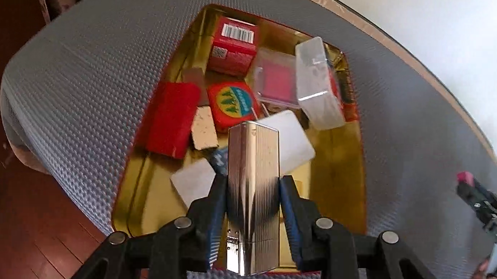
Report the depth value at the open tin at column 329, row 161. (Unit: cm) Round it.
22
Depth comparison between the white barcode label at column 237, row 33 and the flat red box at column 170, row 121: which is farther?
white barcode label
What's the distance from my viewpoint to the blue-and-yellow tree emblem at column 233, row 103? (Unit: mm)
206
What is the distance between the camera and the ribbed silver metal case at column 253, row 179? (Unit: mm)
103
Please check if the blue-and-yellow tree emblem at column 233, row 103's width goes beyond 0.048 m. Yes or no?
no
